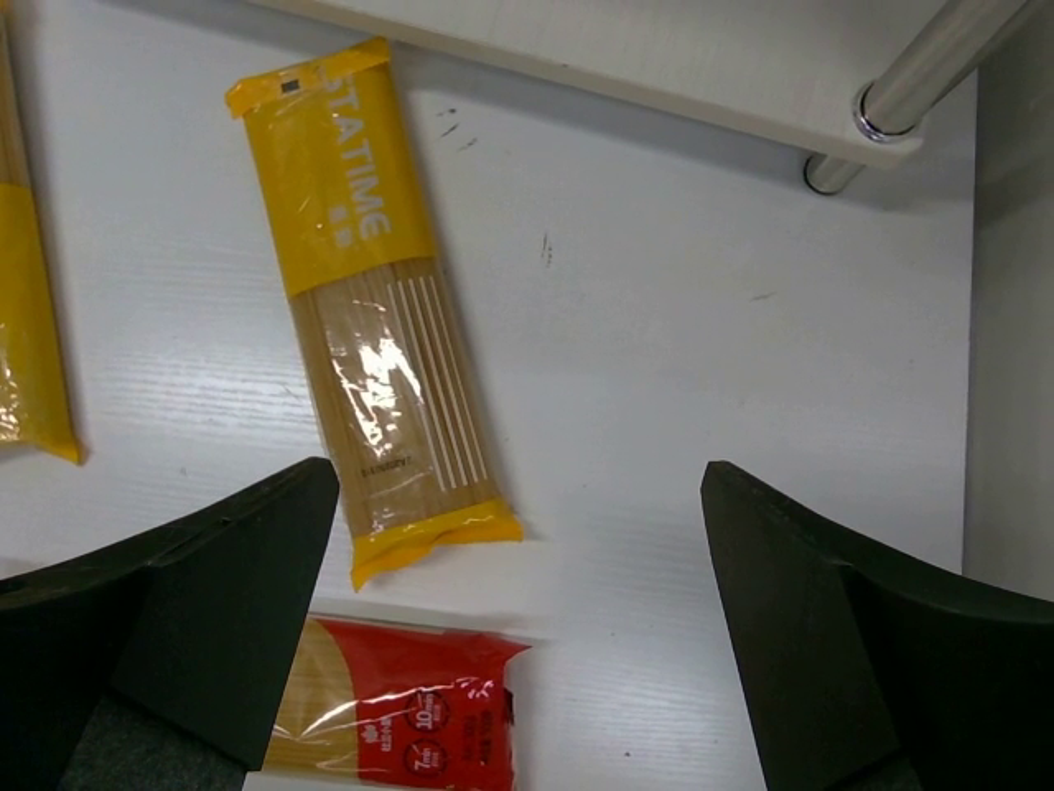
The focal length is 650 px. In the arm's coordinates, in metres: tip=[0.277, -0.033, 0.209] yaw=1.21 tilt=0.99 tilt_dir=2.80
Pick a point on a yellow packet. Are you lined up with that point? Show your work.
Yellow packet: at (386, 363)
Spot straight below the gripper: (542, 469)
Error right in the image ≈ -0.079 m
Error up in the image ≈ 0.053 m
Image right, in the arm's axes = (cos(yaw), sin(yaw)) = (cos(1.21), sin(1.21)) = (0.353, 0.936)
Image up, in the arm's axes = (-sin(yaw), cos(yaw)) = (-0.936, 0.353)
Move = error right * image right + error up * image up = -0.079 * (0.353, 0.936) + 0.053 * (-0.936, 0.353) = (-0.077, -0.055) m
Goal = tip + move = (0.277, -0.033) + (-0.077, -0.055) = (0.200, -0.088) m
Distance to move = sqrt((-0.077)^2 + (-0.055)^2) = 0.095 m
Lined up (within 0.02 m)? 0.095 >= 0.02, so no
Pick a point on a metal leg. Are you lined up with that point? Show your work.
Metal leg: at (960, 37)
Spot straight below the gripper: (542, 469)
Error right in the image ≈ 0.153 m
Error up in the image ≈ 0.154 m
Image right, in the arm's axes = (cos(yaw), sin(yaw)) = (cos(1.21), sin(1.21)) = (0.353, 0.936)
Image up, in the arm's axes = (-sin(yaw), cos(yaw)) = (-0.936, 0.353)
Move = error right * image right + error up * image up = 0.153 * (0.353, 0.936) + 0.154 * (-0.936, 0.353) = (-0.090, 0.198) m
Goal = tip + move = (0.277, -0.033) + (-0.090, 0.198) = (0.187, 0.165) m
Distance to move = sqrt((-0.090)^2 + 0.198^2) = 0.217 m
Lined up (within 0.02 m)? 0.217 >= 0.02, so no
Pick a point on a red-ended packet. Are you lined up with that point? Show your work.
Red-ended packet: at (386, 707)
Spot straight below the gripper: (542, 469)
Error right in the image ≈ -0.072 m
Error up in the image ≈ -0.113 m
Image right, in the arm's axes = (cos(yaw), sin(yaw)) = (cos(1.21), sin(1.21)) = (0.353, 0.936)
Image up, in the arm's axes = (-sin(yaw), cos(yaw)) = (-0.936, 0.353)
Move = error right * image right + error up * image up = -0.072 * (0.353, 0.936) + (-0.113) * (-0.936, 0.353) = (0.080, -0.107) m
Goal = tip + move = (0.277, -0.033) + (0.080, -0.107) = (0.357, -0.140) m
Distance to move = sqrt(0.080^2 + (-0.107)^2) = 0.134 m
Lined up (within 0.02 m)? 0.134 >= 0.02, so no
